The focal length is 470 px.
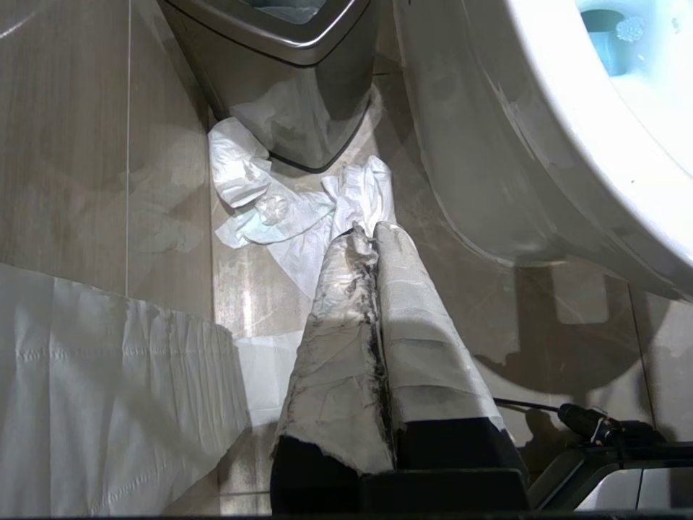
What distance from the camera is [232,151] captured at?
67.3cm

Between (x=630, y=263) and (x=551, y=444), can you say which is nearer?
(x=630, y=263)

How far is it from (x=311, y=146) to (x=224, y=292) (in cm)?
23.9

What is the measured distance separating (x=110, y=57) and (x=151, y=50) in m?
0.11

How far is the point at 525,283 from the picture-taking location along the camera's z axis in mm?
687

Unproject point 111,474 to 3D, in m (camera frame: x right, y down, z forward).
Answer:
(-0.082, 0.075, 0.161)

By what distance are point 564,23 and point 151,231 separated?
15.13 inches

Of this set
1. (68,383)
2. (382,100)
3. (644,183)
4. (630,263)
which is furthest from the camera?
(382,100)

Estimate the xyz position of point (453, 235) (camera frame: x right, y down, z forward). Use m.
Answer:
(0.155, -0.037, 0.698)

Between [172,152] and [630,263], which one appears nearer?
[630,263]

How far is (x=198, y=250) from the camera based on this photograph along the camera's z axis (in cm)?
61.5

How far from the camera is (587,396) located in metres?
0.66

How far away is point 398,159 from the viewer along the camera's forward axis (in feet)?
2.36

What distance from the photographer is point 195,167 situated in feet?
2.07

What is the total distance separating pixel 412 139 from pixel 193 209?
0.34m

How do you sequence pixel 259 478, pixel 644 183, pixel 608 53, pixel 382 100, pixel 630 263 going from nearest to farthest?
pixel 644 183 → pixel 630 263 → pixel 608 53 → pixel 259 478 → pixel 382 100

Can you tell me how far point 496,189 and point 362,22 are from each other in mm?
250

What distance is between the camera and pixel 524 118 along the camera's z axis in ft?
1.12

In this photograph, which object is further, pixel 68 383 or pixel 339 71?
pixel 339 71

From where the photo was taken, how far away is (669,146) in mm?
460

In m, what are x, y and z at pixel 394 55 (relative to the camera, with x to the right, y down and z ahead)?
(0.075, -0.322, 0.754)

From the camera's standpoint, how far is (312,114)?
1.749 ft

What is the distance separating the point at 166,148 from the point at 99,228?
0.643 feet
